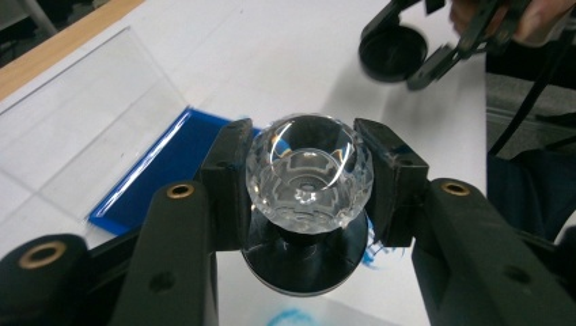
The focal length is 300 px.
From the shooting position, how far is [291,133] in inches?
3.97

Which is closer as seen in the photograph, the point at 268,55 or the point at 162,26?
the point at 268,55

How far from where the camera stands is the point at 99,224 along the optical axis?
216 millimetres

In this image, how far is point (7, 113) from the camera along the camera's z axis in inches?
7.20

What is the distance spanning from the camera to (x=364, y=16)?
418 millimetres

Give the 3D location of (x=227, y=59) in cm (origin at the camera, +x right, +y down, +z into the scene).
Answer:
(-7.6, -12.9, 36.5)

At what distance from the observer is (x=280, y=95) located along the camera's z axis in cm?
32.1

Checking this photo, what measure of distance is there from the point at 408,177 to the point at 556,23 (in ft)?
0.816

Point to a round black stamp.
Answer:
(309, 178)

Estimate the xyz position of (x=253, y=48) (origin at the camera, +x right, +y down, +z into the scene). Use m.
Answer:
(-0.045, -0.148, 0.377)

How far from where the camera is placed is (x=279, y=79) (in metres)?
0.338

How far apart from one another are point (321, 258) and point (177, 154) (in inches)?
7.38

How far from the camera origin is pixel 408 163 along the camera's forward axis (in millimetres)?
80

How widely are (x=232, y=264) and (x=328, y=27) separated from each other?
33.4 centimetres

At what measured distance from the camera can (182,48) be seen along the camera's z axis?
0.383 meters

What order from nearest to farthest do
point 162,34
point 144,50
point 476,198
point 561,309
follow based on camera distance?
point 561,309 < point 476,198 < point 144,50 < point 162,34

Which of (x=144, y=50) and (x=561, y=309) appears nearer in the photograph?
(x=561, y=309)

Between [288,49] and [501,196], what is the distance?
11.79 inches
